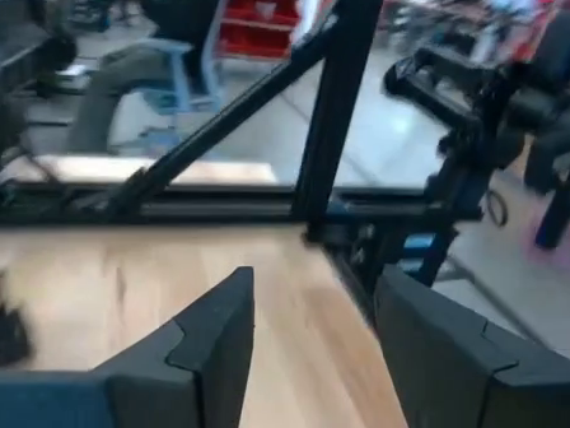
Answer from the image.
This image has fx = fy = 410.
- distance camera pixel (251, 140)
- approx. 271.9 cm
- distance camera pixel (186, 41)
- approx. 224.3 cm
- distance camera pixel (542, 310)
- approx. 190.0 cm
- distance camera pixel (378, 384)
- approx. 33.3 cm
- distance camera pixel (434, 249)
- approx. 59.8 cm
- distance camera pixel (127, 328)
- approx. 33.2 cm
